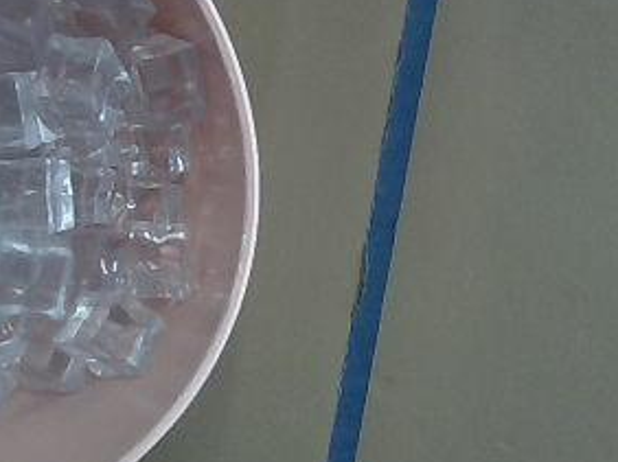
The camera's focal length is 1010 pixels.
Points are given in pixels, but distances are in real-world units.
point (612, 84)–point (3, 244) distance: 21.0 centimetres
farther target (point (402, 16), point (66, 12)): point (402, 16)
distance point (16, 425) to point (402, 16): 18.5 centimetres
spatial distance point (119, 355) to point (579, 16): 19.2 centimetres
